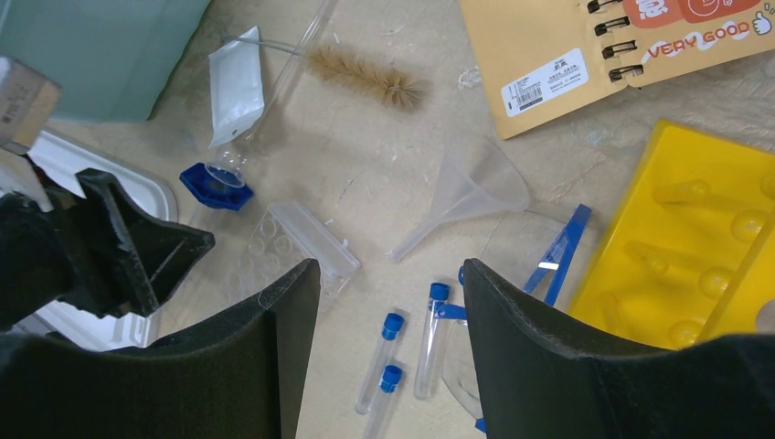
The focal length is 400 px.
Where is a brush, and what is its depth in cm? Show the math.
Location: (337, 66)
Endpoints: (317, 76), (328, 46)
Size in pixels = sqrt((328 - 317)^2 + (76 - 46)^2) = 32 px
True size ≈ 2.5 cm
Distance from the camera = focal length * true size / size in pixels = 400 * 2.5 / 32 = 31.2 cm
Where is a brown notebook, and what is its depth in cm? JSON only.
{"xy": [563, 50], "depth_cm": 21.8}
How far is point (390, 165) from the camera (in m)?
0.288
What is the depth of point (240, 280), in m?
0.354
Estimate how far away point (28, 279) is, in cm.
21.2
